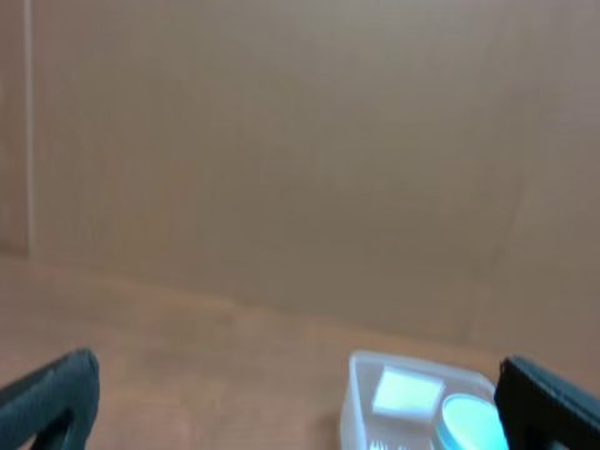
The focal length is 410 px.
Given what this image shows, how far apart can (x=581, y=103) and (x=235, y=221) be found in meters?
0.582

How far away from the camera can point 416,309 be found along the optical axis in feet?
2.488

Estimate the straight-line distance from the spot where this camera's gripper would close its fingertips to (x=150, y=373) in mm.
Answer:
491

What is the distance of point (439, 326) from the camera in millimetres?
771

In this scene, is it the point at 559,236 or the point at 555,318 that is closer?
the point at 559,236

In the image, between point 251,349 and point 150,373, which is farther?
point 251,349

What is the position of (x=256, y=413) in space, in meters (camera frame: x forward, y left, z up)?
(0.498, 0.053, -0.232)

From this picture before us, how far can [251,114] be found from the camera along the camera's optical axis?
63.6 centimetres

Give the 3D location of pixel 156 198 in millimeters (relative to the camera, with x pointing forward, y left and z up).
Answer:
(689, 243, 45)

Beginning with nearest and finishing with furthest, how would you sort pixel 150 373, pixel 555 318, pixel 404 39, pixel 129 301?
pixel 150 373 → pixel 404 39 → pixel 129 301 → pixel 555 318

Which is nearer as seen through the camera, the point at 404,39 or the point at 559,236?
the point at 404,39

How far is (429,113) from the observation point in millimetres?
630

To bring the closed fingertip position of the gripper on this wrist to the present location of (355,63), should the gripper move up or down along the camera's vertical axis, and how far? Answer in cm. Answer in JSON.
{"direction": "up", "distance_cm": 27.6}

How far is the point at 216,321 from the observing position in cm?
64.9

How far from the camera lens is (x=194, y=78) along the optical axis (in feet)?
2.030

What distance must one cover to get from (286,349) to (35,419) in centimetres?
57.5

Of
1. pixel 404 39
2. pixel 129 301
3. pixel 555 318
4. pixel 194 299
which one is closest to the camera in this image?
pixel 404 39

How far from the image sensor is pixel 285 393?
539 mm

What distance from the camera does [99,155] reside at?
2.180 ft

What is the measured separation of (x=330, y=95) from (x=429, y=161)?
0.631ft

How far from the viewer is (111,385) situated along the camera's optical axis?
19.20 inches

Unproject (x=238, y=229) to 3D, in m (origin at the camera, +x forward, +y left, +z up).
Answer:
(0.706, 0.107, -0.008)

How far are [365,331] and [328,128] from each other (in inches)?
14.06

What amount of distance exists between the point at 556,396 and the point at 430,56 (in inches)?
24.25

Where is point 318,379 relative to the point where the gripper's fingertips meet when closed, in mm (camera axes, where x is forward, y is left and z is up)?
(484, -26, -187)

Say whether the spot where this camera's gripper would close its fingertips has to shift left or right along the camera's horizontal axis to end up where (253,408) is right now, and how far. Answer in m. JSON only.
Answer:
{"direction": "left", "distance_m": 0.058}

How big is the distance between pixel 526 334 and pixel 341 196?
1.500 ft
